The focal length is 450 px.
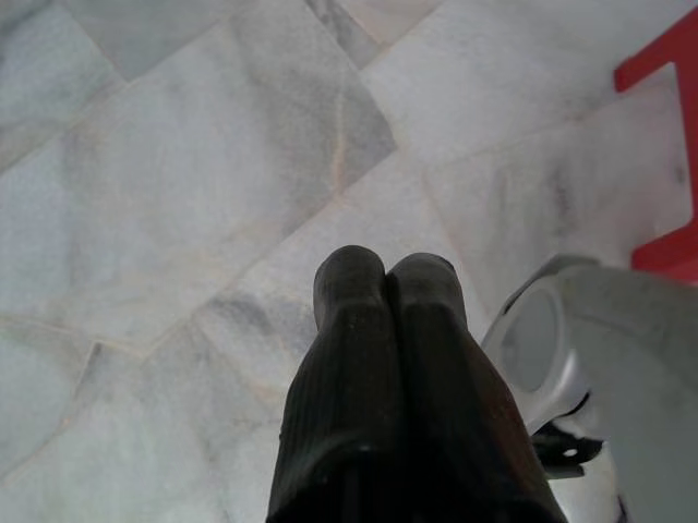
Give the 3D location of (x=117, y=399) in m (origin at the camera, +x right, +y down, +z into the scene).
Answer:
(-0.297, 0.176, 0.558)

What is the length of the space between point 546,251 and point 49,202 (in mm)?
683

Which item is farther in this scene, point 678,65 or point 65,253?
point 65,253

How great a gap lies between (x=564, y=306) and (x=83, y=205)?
2.022ft

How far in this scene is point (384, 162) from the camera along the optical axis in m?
0.611

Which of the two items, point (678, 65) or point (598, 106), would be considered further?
point (598, 106)

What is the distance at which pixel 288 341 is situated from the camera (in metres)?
0.570

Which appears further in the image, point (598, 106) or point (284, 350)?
point (598, 106)

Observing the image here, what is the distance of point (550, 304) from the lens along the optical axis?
0.868ft

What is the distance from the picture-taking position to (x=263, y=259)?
589 mm

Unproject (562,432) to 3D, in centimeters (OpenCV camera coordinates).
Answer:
(13.9, 11.3, 28.9)

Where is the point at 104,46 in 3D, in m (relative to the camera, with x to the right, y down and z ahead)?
(-0.368, -0.321, 0.653)

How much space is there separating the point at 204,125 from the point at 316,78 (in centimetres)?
17.5

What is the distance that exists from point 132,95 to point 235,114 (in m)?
0.155

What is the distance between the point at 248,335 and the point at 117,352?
171 mm

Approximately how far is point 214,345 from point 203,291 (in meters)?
0.073

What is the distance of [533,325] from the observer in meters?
0.279

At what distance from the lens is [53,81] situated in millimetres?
642

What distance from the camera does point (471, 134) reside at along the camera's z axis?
618 mm

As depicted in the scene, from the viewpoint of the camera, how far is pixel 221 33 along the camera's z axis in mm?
654

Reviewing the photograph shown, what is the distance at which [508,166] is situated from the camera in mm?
608
